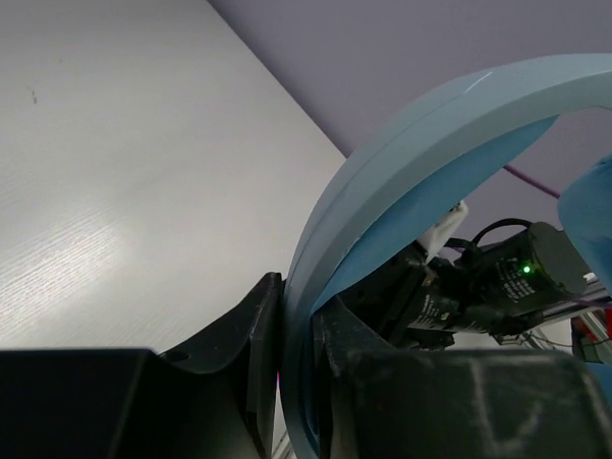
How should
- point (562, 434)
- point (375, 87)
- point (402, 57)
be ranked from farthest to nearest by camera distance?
point (375, 87)
point (402, 57)
point (562, 434)

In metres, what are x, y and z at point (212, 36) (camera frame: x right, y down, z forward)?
(-0.180, -0.371, 0.770)

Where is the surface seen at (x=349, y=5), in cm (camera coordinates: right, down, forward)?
(7.9, -40.1, 71.5)

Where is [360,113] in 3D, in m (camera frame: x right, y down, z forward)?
(0.111, -0.233, 0.805)

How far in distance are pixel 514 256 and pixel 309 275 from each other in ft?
0.744

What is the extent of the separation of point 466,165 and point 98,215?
46.4 cm

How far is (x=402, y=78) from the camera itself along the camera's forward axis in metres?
0.735

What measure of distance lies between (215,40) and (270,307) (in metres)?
0.783

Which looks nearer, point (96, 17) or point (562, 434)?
point (562, 434)

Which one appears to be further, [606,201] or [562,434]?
[606,201]

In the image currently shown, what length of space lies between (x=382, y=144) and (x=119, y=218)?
45.6 centimetres

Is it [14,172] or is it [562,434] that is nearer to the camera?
[562,434]

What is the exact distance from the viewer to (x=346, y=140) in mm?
850

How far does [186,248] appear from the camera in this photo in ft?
1.701

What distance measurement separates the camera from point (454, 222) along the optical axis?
0.920 feet

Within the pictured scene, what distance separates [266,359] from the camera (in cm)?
9.4

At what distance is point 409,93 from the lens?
0.742m

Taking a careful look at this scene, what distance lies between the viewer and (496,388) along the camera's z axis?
0.103 ft

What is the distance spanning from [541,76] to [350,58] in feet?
2.409

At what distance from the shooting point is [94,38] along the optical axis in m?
0.593

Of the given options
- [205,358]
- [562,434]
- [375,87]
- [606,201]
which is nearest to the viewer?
[562,434]

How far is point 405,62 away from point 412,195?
27.38 inches

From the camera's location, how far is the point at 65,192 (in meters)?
0.459
